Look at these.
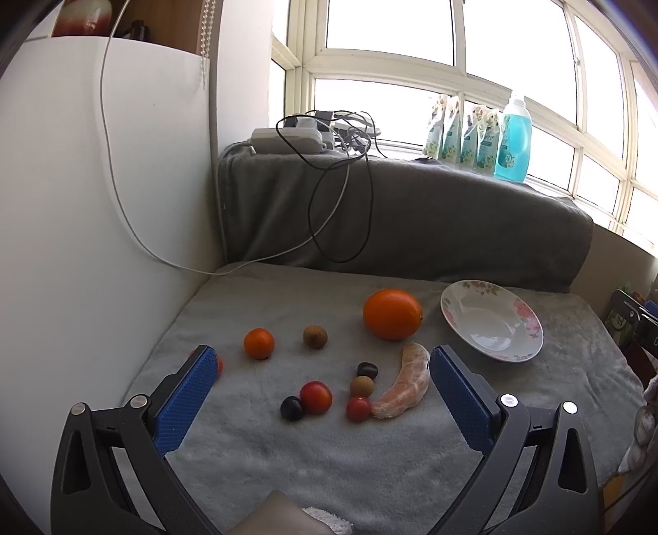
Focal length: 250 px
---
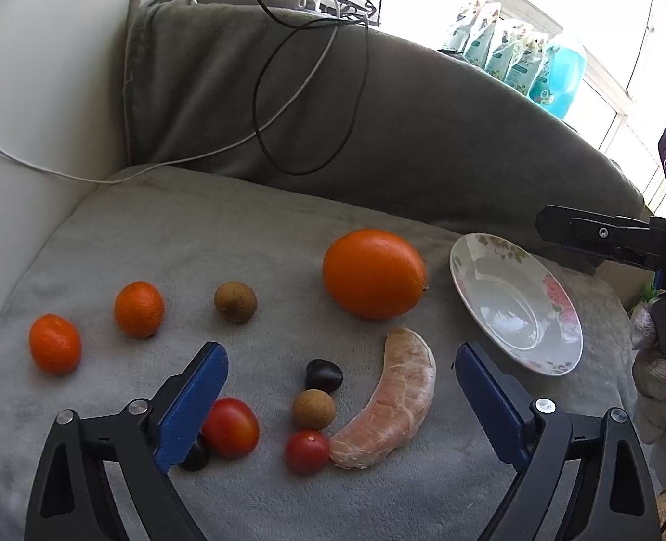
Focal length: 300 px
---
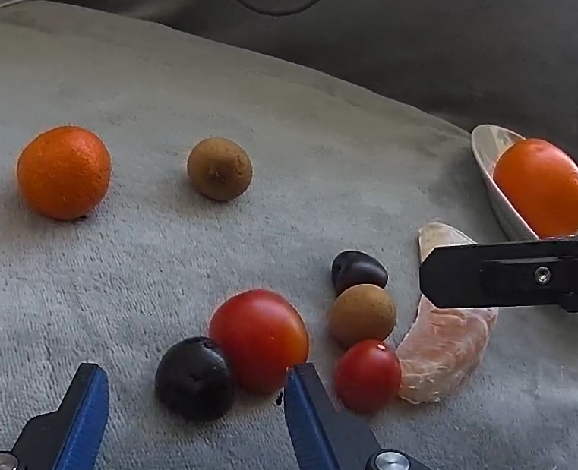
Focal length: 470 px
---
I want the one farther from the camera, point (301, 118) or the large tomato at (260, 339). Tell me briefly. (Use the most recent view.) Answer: It would be point (301, 118).
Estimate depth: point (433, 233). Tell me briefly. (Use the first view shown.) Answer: Maybe 41.1 cm.
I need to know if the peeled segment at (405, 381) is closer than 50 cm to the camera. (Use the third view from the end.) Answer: Yep
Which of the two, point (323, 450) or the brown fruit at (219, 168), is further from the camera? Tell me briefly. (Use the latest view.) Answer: The brown fruit at (219, 168) lies farther out.
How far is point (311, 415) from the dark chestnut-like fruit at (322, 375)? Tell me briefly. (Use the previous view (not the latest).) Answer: Around 3.0 cm, point to point.
